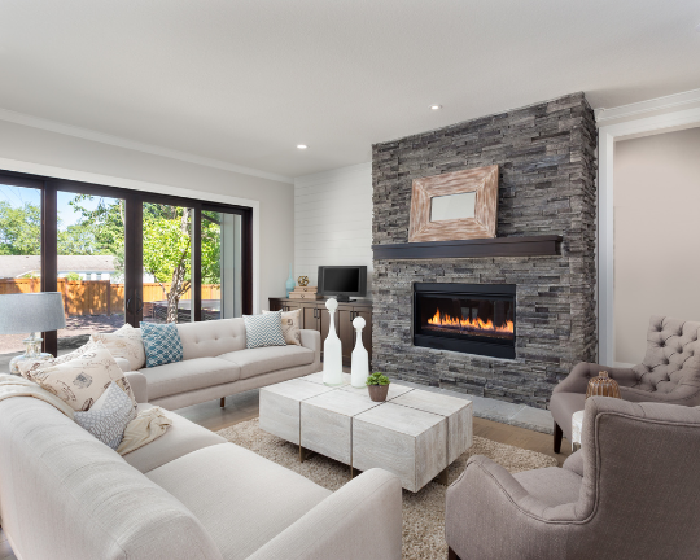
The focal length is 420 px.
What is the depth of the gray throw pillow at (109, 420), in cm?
177.8
